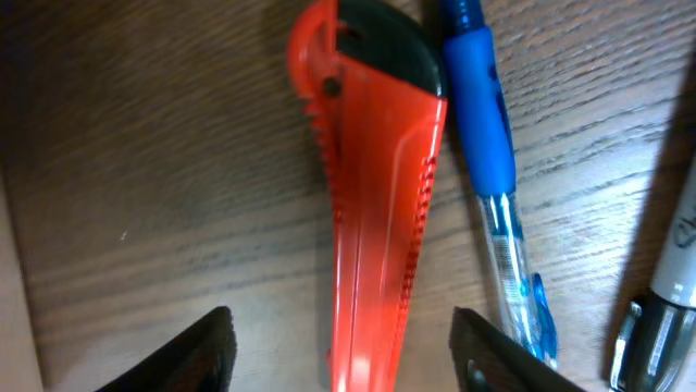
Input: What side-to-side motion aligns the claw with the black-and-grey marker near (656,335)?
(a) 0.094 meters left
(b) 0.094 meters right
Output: b
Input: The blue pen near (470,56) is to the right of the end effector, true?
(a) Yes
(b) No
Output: a
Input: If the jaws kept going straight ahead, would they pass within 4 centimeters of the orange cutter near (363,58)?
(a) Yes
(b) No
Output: b
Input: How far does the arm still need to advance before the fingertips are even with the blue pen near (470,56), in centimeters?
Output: 1.6 centimeters
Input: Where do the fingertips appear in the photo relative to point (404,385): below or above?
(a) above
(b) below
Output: a
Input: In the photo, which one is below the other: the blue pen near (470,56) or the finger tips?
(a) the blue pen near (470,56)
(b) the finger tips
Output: b
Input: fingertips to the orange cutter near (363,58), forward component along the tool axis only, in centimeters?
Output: 1.2 centimeters
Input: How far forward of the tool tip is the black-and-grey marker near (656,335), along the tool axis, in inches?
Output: 0.3 inches
